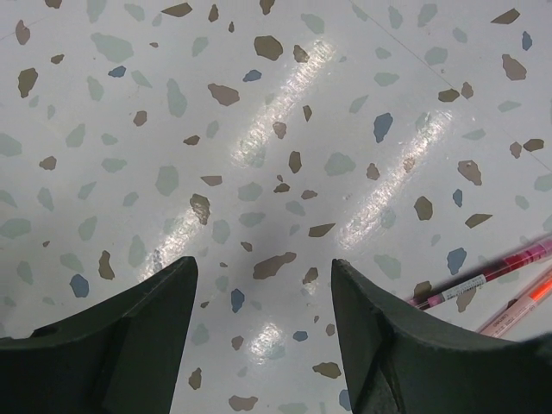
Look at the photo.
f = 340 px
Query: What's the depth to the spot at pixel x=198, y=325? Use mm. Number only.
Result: 224
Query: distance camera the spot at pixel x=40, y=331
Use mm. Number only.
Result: 73
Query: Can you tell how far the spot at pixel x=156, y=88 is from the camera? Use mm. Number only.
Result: 212
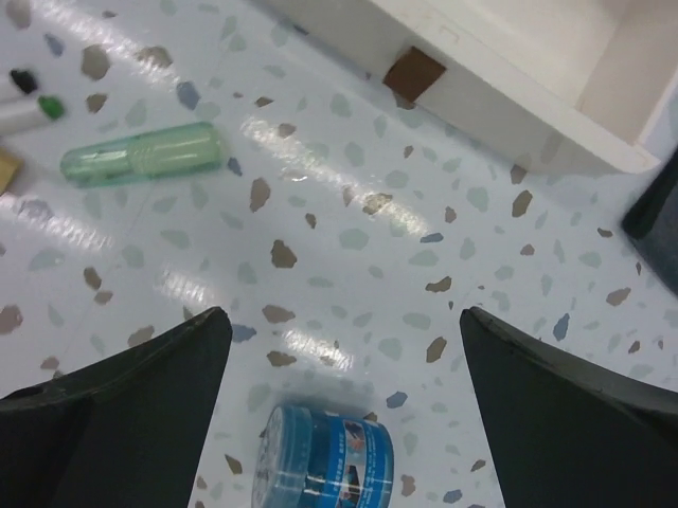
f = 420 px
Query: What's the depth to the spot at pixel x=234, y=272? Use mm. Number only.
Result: 260
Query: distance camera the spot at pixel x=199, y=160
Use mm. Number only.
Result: 232
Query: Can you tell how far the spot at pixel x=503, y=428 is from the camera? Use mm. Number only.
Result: 106
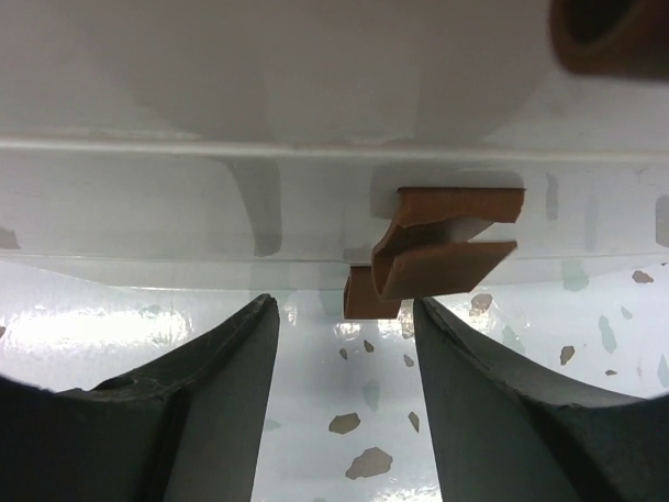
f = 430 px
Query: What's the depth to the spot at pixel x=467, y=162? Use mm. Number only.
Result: 82
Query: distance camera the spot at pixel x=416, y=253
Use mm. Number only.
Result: 104
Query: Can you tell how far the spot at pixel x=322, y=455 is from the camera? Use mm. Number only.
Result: 187
